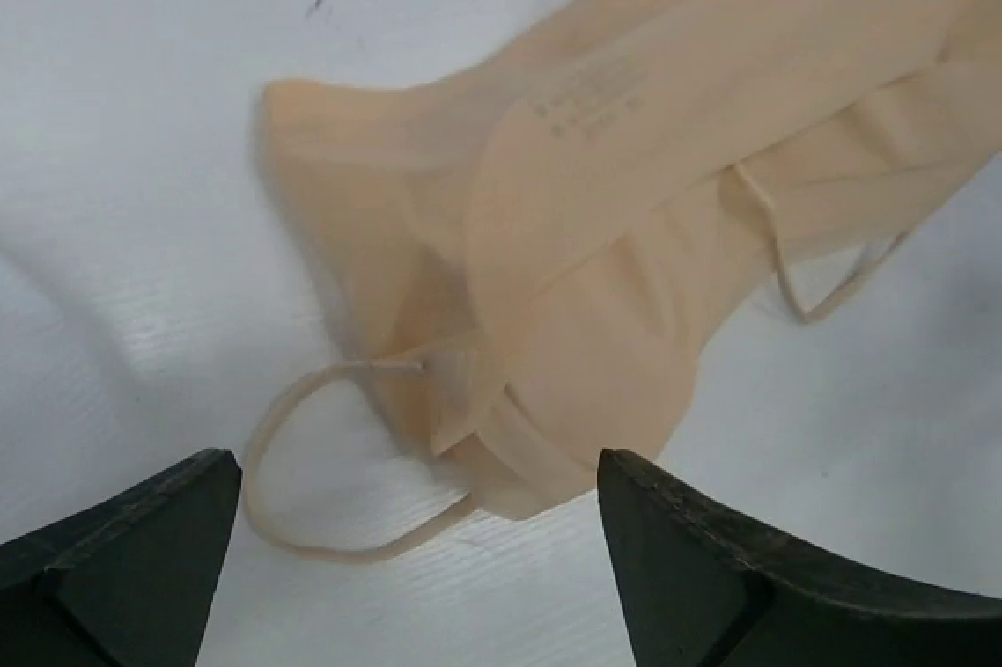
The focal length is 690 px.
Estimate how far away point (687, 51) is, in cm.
21.9
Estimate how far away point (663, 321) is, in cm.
24.2
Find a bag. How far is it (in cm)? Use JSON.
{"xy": [541, 222], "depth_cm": 20.2}
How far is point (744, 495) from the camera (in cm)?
28.0
